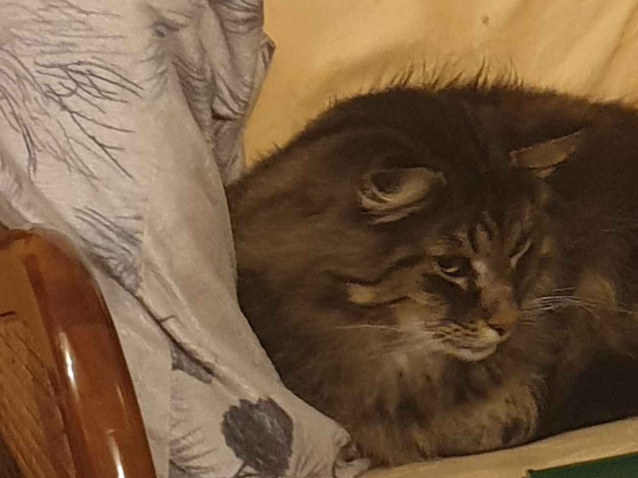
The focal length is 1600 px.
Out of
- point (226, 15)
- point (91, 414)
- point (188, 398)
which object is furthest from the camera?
point (226, 15)

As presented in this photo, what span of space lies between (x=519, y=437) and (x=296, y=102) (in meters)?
0.37

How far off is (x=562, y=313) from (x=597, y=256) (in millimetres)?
64

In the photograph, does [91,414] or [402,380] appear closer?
[91,414]

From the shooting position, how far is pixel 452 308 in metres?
1.22

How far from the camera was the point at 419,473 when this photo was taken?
1.16 m

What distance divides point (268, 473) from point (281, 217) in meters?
0.24

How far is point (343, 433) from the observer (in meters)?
1.17

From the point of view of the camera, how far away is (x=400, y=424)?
1.19 metres

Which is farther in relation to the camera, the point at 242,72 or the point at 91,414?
the point at 242,72

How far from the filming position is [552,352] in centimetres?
122

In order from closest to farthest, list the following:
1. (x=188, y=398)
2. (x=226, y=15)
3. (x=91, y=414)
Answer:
(x=91, y=414) → (x=188, y=398) → (x=226, y=15)

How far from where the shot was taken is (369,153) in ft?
4.04

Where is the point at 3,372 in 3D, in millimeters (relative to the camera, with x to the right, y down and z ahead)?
(-233, 100, 1213)

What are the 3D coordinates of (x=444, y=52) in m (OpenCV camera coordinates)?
(0.11, -0.17, 1.45)

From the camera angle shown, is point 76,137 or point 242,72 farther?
point 242,72

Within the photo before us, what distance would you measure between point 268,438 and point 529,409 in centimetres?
22

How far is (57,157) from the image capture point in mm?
1092

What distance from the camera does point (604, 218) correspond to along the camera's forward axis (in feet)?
4.23

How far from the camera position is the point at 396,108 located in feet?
4.19

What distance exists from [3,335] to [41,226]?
14cm

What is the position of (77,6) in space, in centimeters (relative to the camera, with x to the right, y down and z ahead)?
(-17, -16, 115)
